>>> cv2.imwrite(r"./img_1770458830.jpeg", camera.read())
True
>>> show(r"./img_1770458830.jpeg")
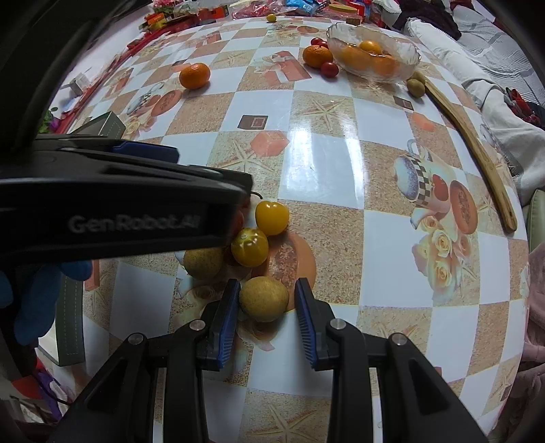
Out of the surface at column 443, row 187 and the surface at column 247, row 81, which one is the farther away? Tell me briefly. The surface at column 247, row 81 sits farther back.
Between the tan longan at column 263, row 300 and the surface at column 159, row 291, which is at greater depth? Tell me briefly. I'd go with the surface at column 159, row 291.
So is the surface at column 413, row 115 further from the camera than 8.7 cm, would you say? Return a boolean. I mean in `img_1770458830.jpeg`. True
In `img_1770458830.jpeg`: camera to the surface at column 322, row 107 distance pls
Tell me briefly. Close to 17.2 cm.
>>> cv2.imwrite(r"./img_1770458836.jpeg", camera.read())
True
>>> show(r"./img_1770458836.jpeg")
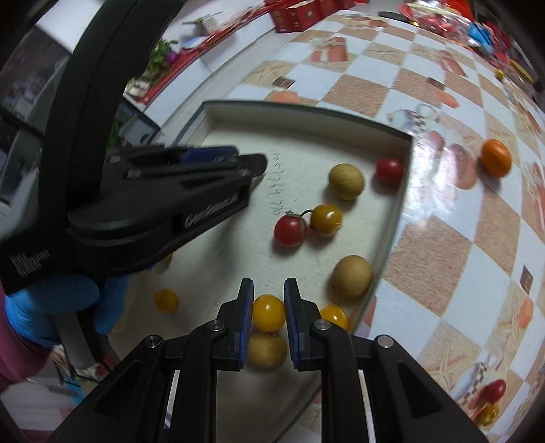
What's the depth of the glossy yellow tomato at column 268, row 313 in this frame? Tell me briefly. Depth: 12.4 cm.
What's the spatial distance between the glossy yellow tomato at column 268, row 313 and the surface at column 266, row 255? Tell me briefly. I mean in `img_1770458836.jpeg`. It comes to 4.7 cm.
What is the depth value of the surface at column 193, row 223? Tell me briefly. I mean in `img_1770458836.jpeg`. Around 7.4 cm.
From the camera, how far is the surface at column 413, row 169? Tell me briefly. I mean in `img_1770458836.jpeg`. It's about 14.0 cm away.
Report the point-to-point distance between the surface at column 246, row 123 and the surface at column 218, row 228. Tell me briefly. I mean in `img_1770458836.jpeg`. About 11.6 cm, straight-line.
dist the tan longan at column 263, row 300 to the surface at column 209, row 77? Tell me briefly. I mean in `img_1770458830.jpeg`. Looks like 25.2 cm.
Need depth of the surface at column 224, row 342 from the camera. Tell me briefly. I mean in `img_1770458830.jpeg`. That's 6.8 cm.
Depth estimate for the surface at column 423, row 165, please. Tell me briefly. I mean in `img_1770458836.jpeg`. Maybe 13.7 cm.
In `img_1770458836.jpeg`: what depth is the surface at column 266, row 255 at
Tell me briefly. It's about 15.7 cm away.
